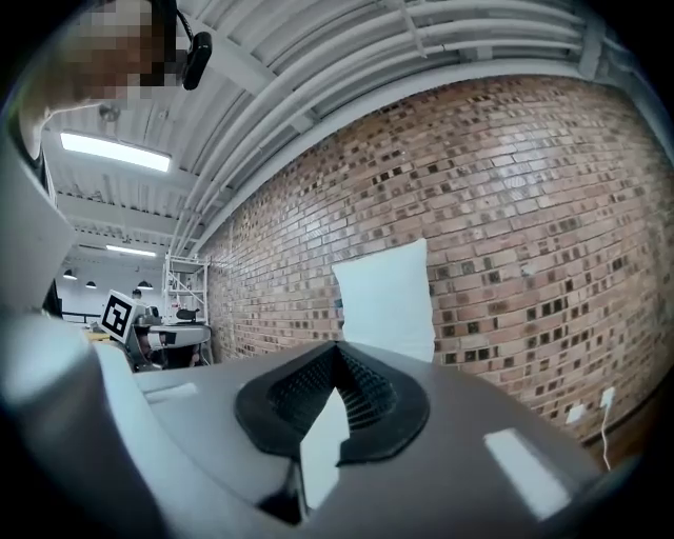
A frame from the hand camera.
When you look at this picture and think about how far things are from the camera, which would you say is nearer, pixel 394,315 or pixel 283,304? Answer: pixel 394,315
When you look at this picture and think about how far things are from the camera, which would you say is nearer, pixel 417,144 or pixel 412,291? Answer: pixel 412,291
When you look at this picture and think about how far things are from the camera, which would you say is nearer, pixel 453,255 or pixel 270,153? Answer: pixel 453,255
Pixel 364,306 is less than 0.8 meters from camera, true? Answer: yes
